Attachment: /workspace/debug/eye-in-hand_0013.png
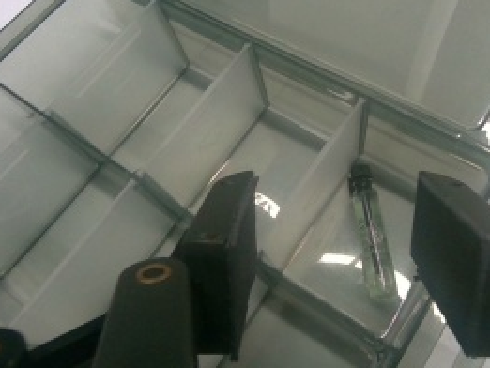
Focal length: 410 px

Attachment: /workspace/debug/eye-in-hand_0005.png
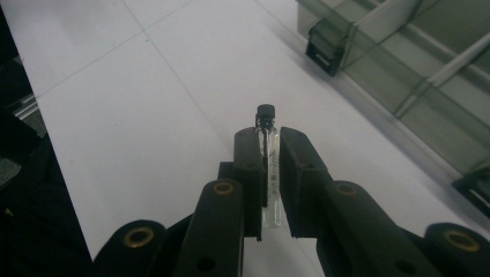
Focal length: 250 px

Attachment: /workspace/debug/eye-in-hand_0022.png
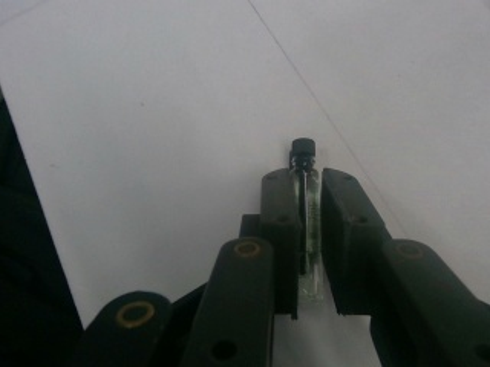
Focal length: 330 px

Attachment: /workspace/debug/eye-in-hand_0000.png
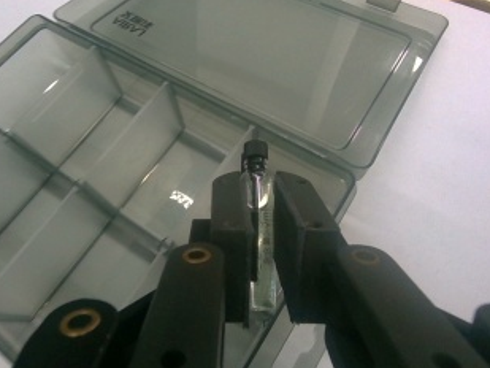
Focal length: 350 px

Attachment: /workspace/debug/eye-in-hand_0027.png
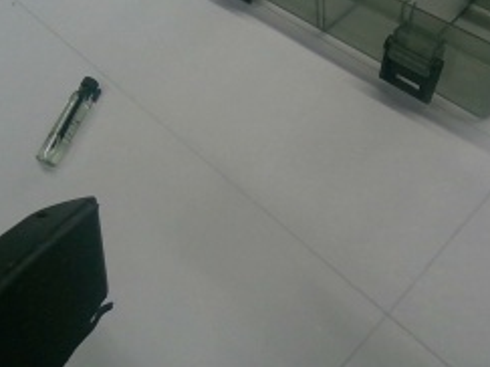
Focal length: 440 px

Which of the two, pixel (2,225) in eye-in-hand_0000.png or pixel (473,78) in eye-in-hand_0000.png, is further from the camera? pixel (473,78) in eye-in-hand_0000.png
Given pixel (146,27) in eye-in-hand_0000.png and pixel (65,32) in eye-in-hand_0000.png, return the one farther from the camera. pixel (146,27) in eye-in-hand_0000.png
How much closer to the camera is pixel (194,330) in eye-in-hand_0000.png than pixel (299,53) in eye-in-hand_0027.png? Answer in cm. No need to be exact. 18
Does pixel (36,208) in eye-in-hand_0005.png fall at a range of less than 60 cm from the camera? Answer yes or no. yes
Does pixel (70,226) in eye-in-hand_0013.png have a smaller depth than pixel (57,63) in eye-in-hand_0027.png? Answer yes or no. yes
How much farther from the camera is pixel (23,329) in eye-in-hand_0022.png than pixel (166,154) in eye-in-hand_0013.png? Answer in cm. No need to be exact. 6
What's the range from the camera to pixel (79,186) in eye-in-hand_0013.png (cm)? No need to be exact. 19
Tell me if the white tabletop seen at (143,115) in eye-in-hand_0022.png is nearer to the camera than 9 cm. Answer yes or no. no
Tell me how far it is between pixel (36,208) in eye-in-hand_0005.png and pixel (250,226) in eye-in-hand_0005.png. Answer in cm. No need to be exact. 29
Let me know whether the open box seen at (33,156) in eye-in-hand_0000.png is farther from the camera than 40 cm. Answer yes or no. no
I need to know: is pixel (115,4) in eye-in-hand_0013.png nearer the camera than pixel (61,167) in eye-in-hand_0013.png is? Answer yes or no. no
